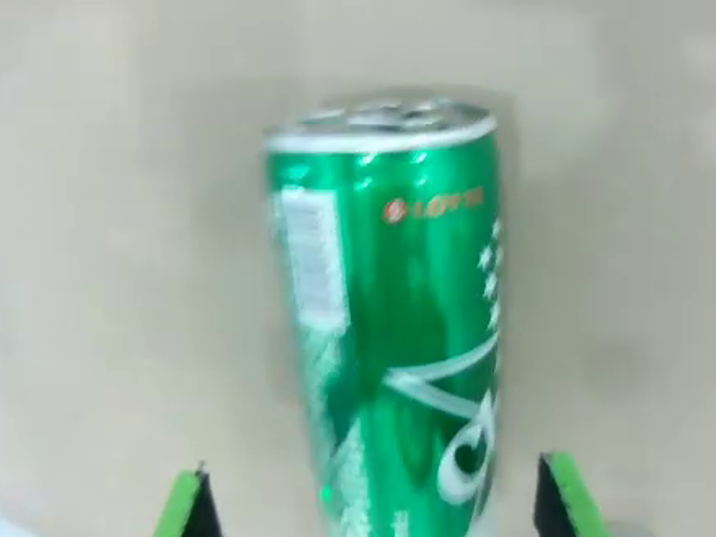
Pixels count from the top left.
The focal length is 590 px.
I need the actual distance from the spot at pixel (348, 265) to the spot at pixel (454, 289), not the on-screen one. roughly 2.2 cm
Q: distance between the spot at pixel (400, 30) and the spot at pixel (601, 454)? roughly 14.2 cm
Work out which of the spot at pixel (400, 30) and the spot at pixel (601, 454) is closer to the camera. the spot at pixel (400, 30)
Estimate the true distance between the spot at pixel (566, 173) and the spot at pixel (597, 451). roughly 9.1 cm
